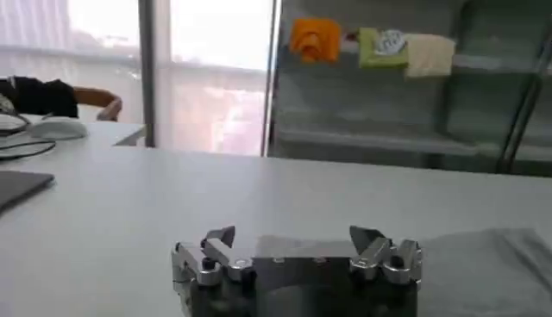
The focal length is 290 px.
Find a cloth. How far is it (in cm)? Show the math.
Pixel: (315, 40)
Endpoints: (291, 40), (340, 40)
Span in pixels = 340 - 291 = 49 px
Actual span ≈ 18.4 cm
Distance from the camera = focal length · actual span / span in pixels = 290 · 18.4 / 49 = 108.9 cm
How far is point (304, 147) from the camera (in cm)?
153.2
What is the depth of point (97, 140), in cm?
60.8
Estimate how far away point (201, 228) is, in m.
0.338
